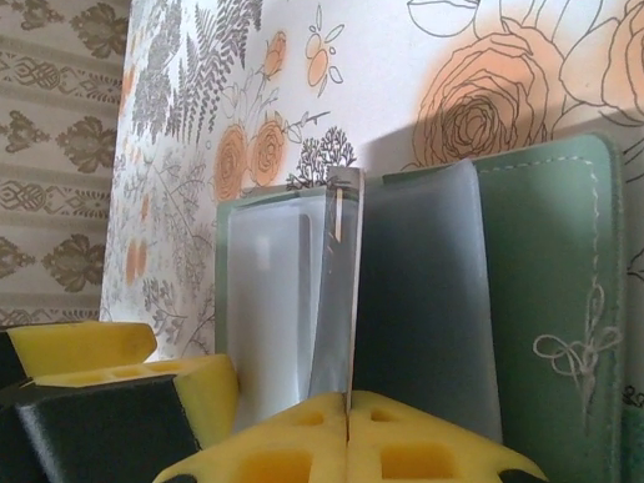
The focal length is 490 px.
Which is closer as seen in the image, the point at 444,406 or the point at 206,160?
the point at 444,406

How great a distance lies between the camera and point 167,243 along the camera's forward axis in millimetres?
308

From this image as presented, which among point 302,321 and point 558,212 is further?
point 302,321

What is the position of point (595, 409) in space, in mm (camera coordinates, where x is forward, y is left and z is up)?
(73, -42, -26)

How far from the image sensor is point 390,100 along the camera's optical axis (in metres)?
0.128

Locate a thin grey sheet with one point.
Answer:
[340,292]

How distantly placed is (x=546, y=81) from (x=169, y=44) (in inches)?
13.03

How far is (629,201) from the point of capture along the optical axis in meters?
0.074

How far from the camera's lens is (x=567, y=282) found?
0.256 ft

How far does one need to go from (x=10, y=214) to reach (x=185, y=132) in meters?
0.365

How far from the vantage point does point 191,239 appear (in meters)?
0.268

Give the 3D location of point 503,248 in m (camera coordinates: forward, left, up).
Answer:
(0.089, -0.034, -0.001)

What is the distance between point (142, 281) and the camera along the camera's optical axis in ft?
1.185

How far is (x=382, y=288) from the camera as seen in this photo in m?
0.113

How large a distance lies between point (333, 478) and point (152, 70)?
401 mm

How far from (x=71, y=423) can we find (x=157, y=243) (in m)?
0.219

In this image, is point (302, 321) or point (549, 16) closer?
point (549, 16)

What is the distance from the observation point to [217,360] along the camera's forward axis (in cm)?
16.3
